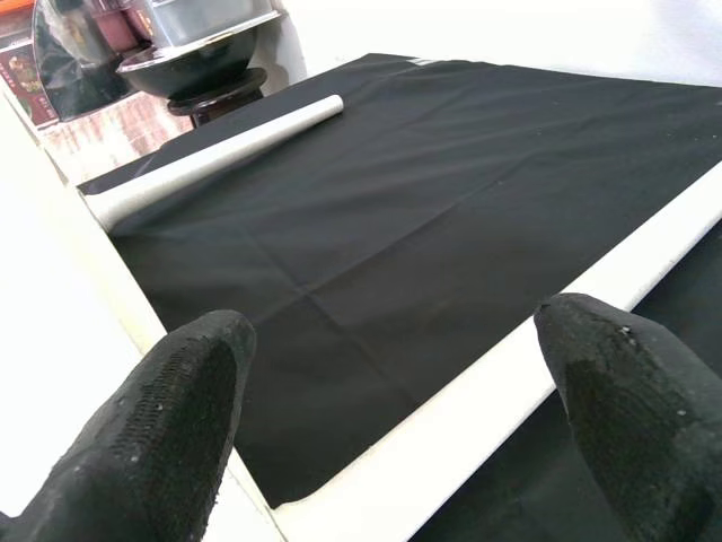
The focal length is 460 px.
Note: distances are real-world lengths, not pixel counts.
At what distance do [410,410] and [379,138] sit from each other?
0.396m

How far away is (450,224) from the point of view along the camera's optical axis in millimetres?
385

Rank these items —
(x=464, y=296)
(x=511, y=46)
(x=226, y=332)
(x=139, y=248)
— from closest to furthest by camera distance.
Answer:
1. (x=226, y=332)
2. (x=464, y=296)
3. (x=139, y=248)
4. (x=511, y=46)

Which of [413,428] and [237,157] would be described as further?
[237,157]

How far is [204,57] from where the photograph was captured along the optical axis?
98.1cm

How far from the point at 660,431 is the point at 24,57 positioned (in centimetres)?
142.5

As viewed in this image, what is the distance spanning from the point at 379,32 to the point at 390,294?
0.681m

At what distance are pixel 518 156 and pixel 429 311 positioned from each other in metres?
0.221

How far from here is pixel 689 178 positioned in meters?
0.350

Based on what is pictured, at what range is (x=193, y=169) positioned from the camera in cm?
56.0

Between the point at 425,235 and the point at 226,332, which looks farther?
the point at 425,235

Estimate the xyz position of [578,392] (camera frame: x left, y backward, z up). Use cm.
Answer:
(-3.7, -8.3, -2.2)

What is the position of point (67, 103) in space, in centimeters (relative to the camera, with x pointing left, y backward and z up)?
(75.7, -114.6, 42.1)

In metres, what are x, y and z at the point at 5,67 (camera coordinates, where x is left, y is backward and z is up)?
(0.852, -1.074, 0.477)

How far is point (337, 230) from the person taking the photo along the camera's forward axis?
0.418 metres

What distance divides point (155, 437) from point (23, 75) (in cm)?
139.4

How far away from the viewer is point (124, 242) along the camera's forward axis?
50.5 centimetres

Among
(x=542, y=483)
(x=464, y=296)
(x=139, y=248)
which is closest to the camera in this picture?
(x=542, y=483)

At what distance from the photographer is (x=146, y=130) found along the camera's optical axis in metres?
1.267

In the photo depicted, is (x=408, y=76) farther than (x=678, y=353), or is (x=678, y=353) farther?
(x=408, y=76)

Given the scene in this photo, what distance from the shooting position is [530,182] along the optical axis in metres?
0.406

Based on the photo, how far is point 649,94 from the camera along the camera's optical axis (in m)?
0.487

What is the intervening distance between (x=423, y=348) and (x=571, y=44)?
482 millimetres
